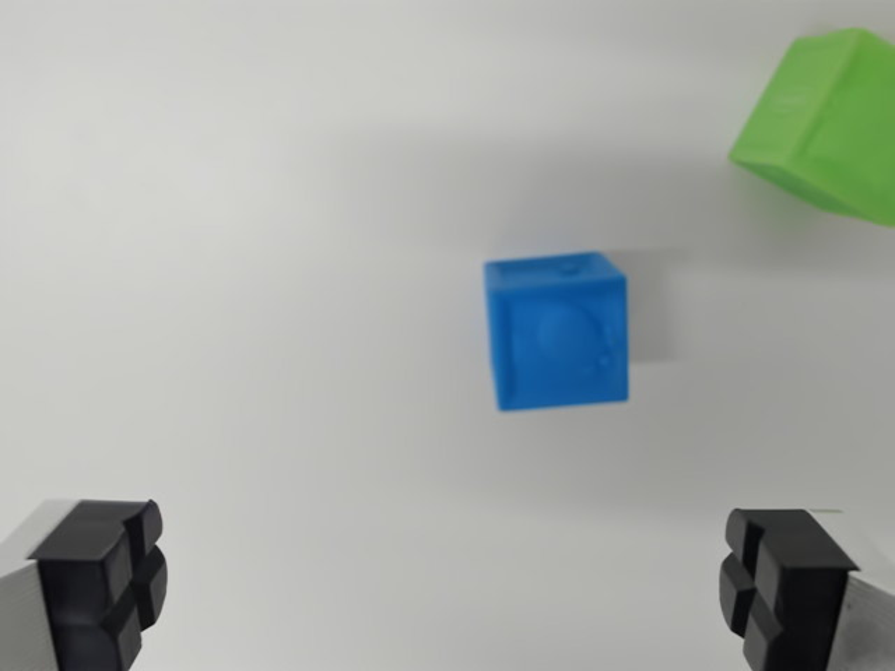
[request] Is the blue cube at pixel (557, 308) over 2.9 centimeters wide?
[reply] yes
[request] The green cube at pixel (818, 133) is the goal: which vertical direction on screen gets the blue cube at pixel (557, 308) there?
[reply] up
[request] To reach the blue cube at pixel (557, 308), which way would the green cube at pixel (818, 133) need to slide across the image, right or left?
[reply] left
